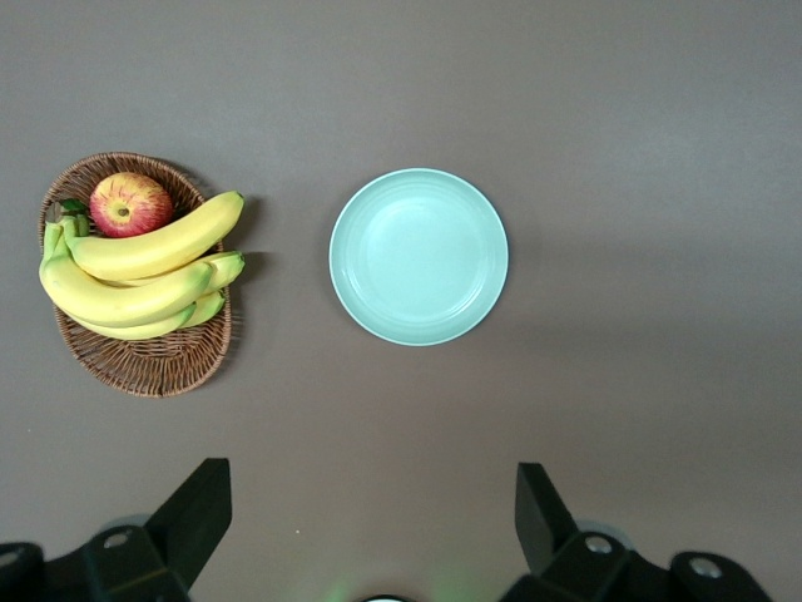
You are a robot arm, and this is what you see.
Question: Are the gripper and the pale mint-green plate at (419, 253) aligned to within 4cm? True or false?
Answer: False.

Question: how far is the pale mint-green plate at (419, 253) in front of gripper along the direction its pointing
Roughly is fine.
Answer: 41cm.

